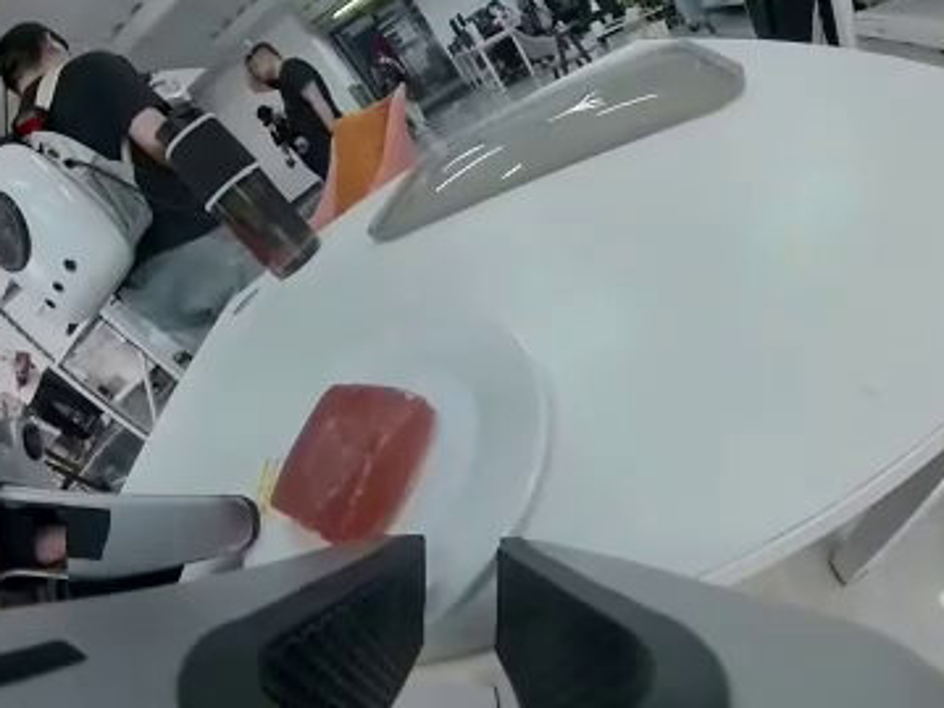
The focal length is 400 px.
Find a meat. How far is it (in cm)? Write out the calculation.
Position in the image: (351, 459)
Edges: (319, 535), (393, 387)
Size in pixels = √((393 − 319)² + (535 − 387)²) = 165 px
Physical size ≈ 6.2 cm
Distance = focal length × physical size / size in pixels = 400 × 6.2 / 165 = 15.0 cm
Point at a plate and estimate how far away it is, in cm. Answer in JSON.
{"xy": [493, 411], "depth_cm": 15.3}
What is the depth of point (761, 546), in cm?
8.2
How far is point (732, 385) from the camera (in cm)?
11.4
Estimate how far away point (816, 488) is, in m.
0.080
